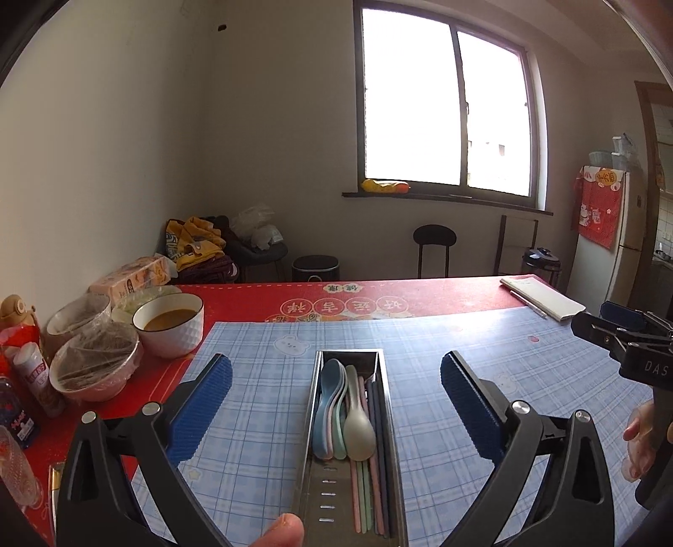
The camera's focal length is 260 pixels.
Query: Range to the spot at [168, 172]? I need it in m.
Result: 0.876 m
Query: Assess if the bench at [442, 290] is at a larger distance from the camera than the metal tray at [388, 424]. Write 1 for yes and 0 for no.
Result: 1
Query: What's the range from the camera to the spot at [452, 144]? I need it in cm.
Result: 134.3 cm
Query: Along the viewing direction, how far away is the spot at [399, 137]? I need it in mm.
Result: 1329 mm
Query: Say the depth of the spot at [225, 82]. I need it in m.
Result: 1.032 m
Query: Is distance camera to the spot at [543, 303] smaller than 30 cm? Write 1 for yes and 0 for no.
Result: 0
